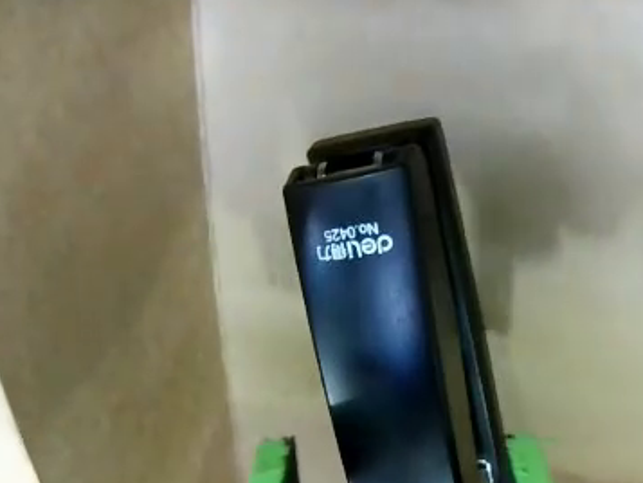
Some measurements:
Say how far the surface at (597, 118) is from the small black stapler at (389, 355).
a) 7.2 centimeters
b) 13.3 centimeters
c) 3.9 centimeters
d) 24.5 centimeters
a) 7.2 centimeters
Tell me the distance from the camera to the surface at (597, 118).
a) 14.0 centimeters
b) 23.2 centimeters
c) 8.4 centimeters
a) 14.0 centimeters
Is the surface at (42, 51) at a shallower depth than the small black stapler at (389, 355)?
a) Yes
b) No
a) Yes
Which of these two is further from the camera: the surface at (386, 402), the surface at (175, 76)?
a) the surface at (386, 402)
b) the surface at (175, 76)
b) the surface at (175, 76)
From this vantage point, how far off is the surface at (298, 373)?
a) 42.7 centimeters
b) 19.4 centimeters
b) 19.4 centimeters
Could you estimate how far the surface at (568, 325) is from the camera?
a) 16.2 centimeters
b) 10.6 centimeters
a) 16.2 centimeters
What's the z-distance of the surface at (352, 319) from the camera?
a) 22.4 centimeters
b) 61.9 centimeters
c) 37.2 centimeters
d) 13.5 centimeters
d) 13.5 centimeters
